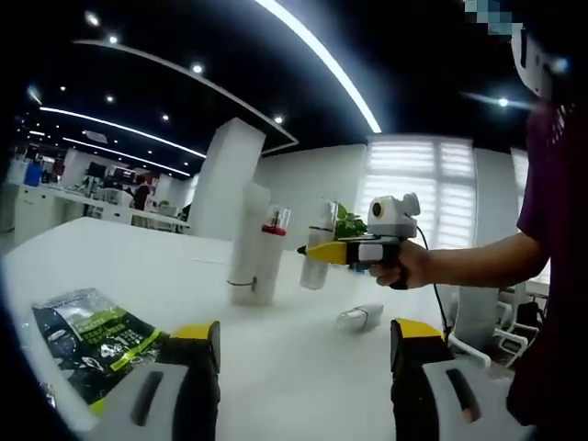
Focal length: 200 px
How far from the camera would you say the tall white bottle near (247, 242) is?
Answer: 0.28 m
Let me know the depth of the spot at (454, 209).
Answer: 1.91 m
Give the depth of the red-collared bottle near (275, 250) relative to the camera.
Answer: 0.31 m
How far apart are the tall white bottle near (247, 242) and the red-collared bottle near (275, 250) in real space, point to point?
Answer: 0.05 m
What's the depth to the table near (276, 386)?
Answer: 0.12 m
